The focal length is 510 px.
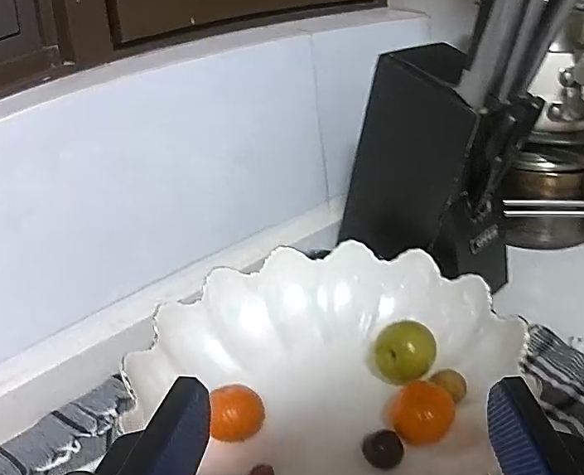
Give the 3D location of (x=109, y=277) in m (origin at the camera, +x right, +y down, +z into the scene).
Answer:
(-0.161, 0.034, 0.429)

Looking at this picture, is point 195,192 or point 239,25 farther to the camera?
point 239,25

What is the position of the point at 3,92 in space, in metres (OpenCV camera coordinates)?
(-0.254, -0.126, 0.382)

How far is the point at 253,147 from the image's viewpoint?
48.1 centimetres

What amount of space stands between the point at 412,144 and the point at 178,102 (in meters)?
0.20

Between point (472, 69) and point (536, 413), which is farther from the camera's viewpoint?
point (472, 69)

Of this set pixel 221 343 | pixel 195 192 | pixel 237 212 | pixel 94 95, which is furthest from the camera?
pixel 237 212

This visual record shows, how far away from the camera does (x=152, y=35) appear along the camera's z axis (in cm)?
44.3

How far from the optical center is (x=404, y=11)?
0.59 m

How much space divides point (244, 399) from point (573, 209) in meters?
0.38

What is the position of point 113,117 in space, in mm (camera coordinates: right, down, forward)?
(-145, -96, 386)

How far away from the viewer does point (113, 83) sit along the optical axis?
0.38 metres

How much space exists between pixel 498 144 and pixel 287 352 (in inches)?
9.48

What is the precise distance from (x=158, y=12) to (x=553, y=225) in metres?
0.46

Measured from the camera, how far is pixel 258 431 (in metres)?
0.35

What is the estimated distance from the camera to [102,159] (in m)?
0.39

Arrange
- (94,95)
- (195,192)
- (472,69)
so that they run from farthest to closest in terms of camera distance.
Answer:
(195,192), (94,95), (472,69)

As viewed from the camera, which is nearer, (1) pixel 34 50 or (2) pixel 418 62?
(2) pixel 418 62

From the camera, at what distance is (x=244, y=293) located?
1.442 ft

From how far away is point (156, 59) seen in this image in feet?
1.37

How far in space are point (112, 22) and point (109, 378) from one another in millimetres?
320

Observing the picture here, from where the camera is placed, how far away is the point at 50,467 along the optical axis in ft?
1.14

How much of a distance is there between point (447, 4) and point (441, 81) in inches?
11.15
